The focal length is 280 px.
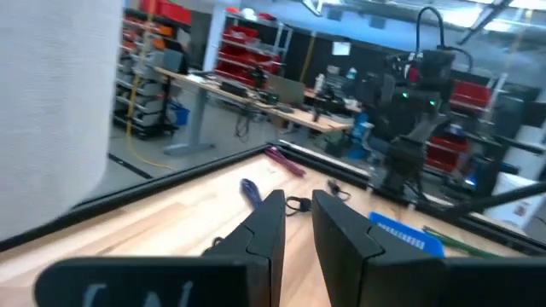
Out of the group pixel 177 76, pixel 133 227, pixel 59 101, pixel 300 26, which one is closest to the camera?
pixel 59 101

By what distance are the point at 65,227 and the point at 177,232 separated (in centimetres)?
13.1

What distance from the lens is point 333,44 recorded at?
16.357 ft

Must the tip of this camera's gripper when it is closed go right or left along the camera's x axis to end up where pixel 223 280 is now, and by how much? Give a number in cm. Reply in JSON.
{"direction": "left", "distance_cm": 1.7}

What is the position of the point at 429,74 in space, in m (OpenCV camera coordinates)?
(0.322, -0.171, 0.572)

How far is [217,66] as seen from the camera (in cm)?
562.6

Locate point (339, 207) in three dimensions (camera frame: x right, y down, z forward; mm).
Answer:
(20, 16, 87)

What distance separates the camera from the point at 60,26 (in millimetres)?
118

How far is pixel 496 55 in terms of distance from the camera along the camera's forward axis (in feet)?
13.064

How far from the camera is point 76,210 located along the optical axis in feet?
1.140

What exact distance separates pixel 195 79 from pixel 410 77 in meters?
2.202

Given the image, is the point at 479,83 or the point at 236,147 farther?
the point at 479,83

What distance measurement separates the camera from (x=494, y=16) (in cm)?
393.2

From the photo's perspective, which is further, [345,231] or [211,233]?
[211,233]

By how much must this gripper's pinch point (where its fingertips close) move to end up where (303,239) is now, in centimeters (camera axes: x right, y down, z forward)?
(3.5, 11.5, 33.8)

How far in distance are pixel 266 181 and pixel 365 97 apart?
28.6 centimetres

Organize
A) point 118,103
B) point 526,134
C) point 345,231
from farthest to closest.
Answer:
point 526,134, point 118,103, point 345,231

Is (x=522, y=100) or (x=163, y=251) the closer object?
(x=163, y=251)

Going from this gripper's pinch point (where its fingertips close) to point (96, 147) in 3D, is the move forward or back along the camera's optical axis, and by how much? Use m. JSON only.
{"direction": "forward", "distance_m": 0.047}

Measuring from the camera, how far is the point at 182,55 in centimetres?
255.4

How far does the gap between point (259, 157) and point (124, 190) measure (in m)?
0.396

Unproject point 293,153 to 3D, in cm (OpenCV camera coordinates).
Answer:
(5.8, -1.0, 85.3)

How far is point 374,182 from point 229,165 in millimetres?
387

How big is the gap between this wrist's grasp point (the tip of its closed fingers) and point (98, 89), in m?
0.123

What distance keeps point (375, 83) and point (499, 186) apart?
11.249 feet

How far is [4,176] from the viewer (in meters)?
0.116

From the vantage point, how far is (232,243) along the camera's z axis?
6.5cm
